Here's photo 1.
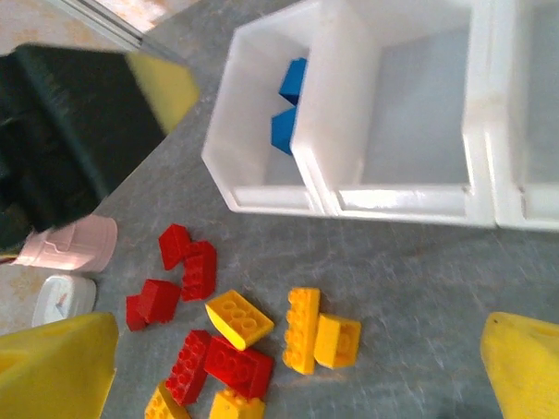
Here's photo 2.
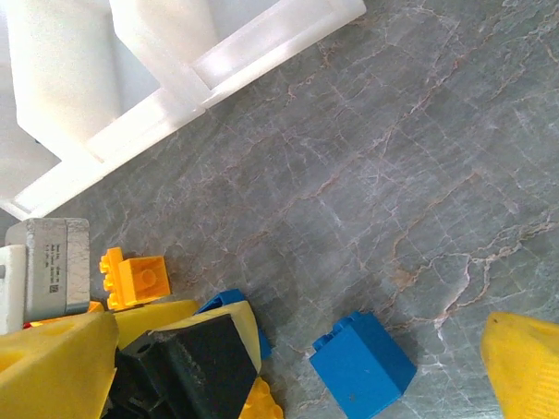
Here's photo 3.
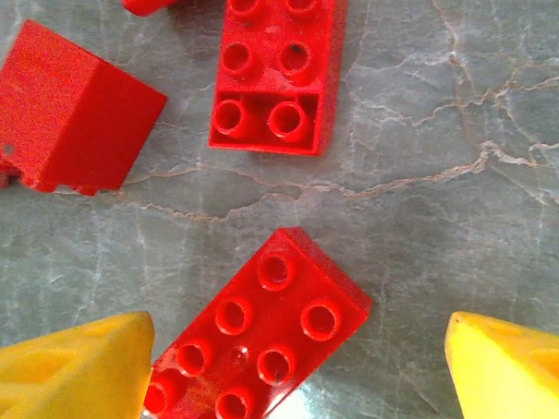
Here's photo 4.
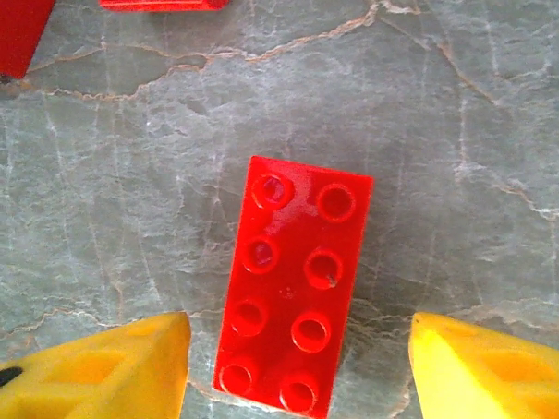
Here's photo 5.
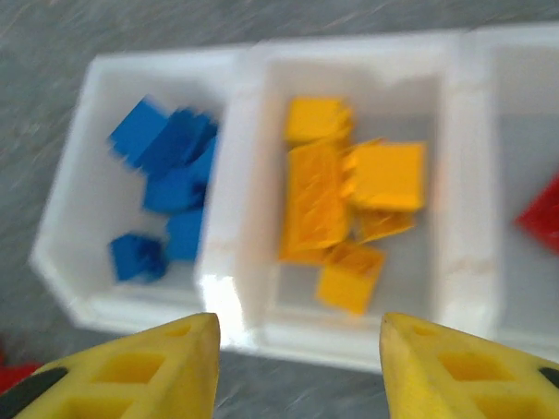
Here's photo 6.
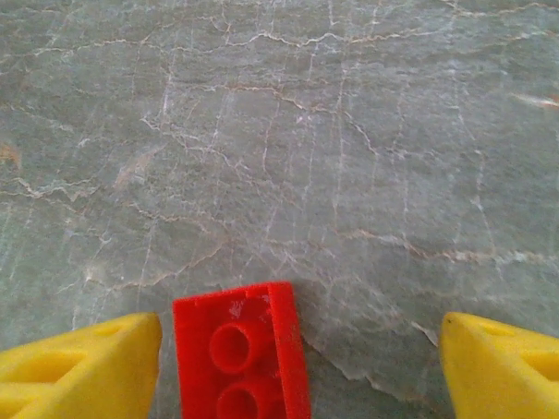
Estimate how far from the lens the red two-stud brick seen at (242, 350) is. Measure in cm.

10.3 cm

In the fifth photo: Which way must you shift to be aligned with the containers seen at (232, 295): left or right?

left

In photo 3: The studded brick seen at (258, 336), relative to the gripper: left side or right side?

left

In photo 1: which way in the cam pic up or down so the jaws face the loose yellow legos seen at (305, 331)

down

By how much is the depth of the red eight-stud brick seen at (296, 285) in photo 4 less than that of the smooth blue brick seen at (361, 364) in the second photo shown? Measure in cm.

8.4 cm

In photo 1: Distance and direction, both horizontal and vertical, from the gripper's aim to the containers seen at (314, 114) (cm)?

1.1 cm to the right, 0.9 cm up

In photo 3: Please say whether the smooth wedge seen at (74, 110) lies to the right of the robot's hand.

no

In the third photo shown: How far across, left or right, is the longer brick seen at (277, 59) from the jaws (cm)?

0.6 cm to the left

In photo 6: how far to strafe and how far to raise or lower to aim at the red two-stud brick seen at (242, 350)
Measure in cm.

1.7 cm to the left, 1.2 cm down

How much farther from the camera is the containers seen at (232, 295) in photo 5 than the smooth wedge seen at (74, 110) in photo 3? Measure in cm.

8.8 cm

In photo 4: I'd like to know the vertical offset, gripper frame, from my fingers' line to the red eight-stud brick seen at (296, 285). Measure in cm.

1.4 cm up

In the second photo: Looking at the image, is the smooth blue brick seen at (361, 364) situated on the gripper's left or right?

right

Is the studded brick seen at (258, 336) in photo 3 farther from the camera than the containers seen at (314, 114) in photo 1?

no

